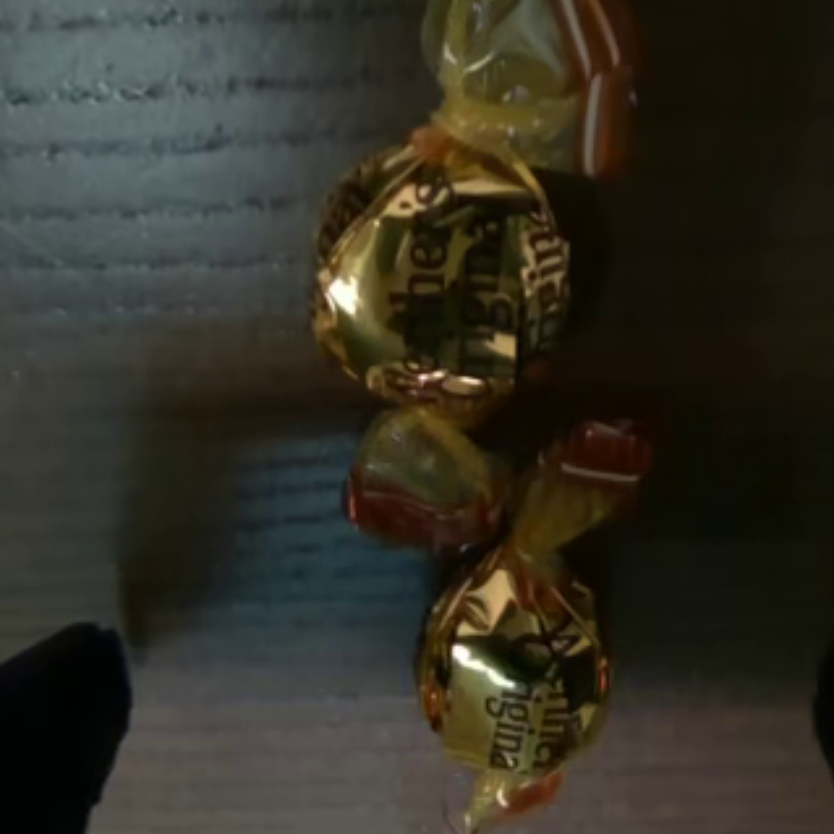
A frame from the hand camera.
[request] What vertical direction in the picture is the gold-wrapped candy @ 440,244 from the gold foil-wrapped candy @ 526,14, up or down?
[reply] down
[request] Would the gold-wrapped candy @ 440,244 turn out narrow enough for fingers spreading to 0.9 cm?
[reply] no
